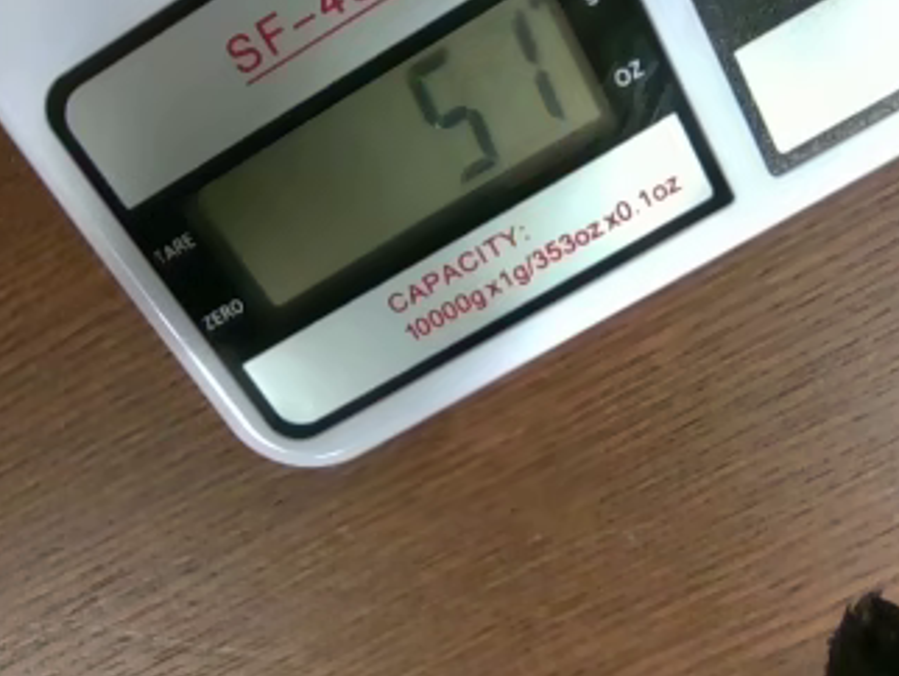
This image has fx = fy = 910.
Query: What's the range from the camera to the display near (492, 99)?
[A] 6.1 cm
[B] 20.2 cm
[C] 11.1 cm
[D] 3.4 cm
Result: [C] 11.1 cm
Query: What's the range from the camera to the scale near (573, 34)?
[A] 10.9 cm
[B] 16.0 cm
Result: [A] 10.9 cm
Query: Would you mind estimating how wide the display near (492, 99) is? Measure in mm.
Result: 17 mm
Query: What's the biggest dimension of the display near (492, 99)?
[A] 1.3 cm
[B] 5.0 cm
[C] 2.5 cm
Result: [B] 5.0 cm
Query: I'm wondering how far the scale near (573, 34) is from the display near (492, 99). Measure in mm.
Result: 12 mm
